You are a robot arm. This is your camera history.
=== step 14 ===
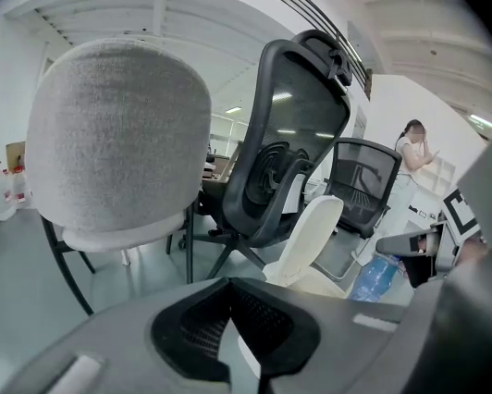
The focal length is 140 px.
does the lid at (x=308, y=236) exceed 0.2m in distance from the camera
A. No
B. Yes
B.
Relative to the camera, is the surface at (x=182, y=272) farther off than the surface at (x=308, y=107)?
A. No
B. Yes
B.
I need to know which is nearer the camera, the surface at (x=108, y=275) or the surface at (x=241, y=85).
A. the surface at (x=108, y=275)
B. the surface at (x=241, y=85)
A.
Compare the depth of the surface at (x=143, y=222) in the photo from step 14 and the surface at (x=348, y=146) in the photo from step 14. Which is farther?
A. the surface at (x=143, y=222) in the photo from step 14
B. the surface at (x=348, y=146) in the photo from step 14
B.
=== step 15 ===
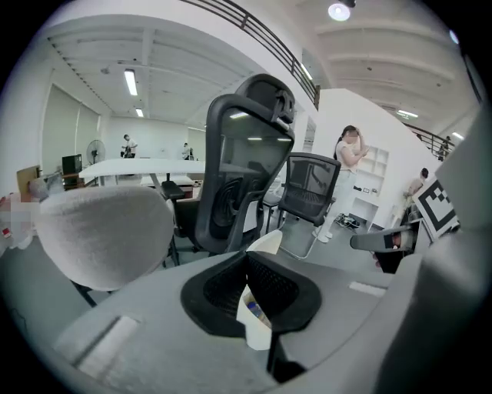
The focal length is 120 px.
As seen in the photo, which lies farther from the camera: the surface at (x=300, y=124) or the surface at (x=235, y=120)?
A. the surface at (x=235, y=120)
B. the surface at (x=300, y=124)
B.
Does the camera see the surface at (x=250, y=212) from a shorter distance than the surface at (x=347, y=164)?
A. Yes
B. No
A.
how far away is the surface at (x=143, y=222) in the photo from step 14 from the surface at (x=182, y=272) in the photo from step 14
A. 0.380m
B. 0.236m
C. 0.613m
C.
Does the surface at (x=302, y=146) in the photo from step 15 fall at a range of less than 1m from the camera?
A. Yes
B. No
B.
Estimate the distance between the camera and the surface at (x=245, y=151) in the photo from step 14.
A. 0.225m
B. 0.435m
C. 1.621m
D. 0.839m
B.
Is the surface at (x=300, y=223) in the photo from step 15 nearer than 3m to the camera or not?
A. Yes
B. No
A.
